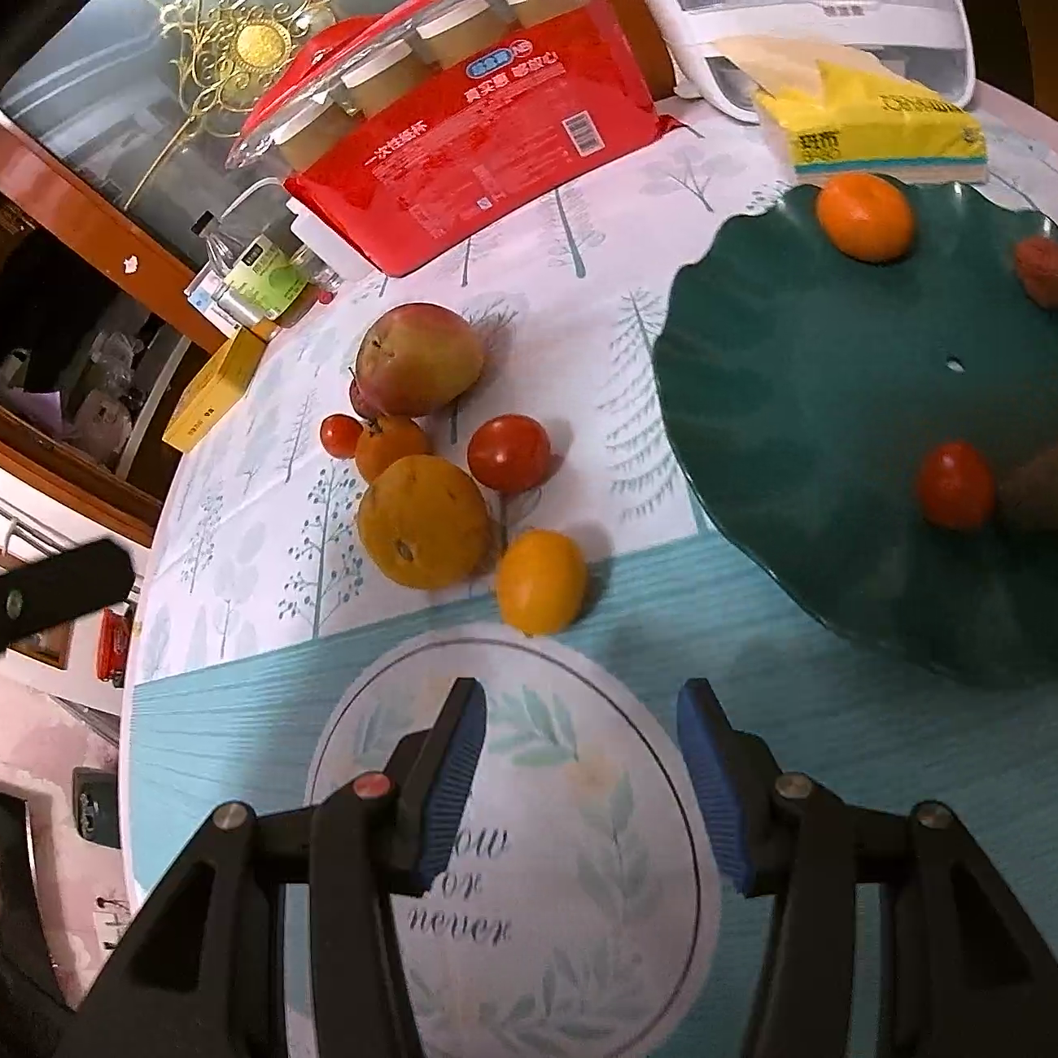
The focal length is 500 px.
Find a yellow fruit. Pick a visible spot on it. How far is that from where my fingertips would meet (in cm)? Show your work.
Where the fingertips would meet: at (584, 697), depth ≈ 12.9 cm
Yellow fruit: at (422, 519), depth ≈ 17.7 cm
Ahead = object depth − fingertip depth = 17.7 − 12.9 = 4.8 cm
Right of the fingertips ≈ -5.9 cm
Down from the fingertips ≈ -5.2 cm
Distance = √(ahead² + right² + down²) = √(4.8² + (-5.9)² + (-5.2)²) = 9.2 cm
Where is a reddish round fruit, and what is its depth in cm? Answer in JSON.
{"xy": [955, 483], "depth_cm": 11.1}
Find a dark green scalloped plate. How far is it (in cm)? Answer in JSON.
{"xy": [811, 373], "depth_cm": 16.8}
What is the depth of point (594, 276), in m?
0.255
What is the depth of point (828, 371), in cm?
16.5
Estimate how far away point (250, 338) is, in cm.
49.2
